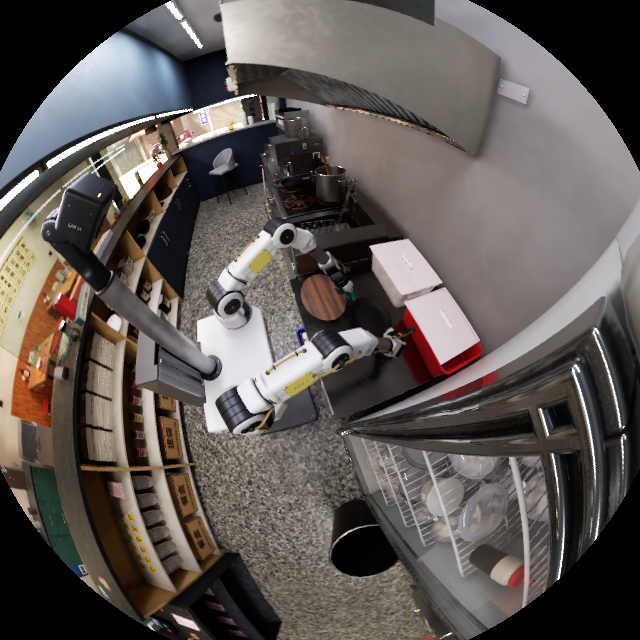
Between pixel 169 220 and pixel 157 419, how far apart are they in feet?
7.289

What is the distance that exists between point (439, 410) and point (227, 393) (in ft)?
1.488

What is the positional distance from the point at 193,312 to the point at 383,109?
7.866 feet

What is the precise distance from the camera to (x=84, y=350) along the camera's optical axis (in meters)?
0.733

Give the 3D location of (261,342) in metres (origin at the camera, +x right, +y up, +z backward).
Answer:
(-0.191, -0.073, -0.672)

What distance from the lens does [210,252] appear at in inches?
98.43

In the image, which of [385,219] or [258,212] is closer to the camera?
[385,219]

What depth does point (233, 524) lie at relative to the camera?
40.90 inches

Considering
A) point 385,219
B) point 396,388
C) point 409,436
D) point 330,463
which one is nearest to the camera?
point 409,436

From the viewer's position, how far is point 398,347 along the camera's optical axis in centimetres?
67.4

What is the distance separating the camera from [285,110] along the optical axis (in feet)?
5.262

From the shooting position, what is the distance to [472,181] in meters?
0.556

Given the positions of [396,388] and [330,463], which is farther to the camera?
[330,463]

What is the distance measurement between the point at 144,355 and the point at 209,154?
404.9cm

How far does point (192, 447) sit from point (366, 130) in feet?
9.148

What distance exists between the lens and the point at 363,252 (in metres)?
1.161

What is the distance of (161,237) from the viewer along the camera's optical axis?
1746mm

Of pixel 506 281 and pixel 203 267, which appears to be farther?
pixel 203 267

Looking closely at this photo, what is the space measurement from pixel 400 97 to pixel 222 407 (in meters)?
0.886

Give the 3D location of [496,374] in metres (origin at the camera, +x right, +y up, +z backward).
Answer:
(0.087, -0.027, -0.077)

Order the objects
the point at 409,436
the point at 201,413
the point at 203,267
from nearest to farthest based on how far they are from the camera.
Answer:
the point at 409,436
the point at 201,413
the point at 203,267

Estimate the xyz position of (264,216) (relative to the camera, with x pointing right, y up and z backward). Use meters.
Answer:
(-0.824, 1.536, -2.827)

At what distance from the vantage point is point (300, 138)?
1567 millimetres
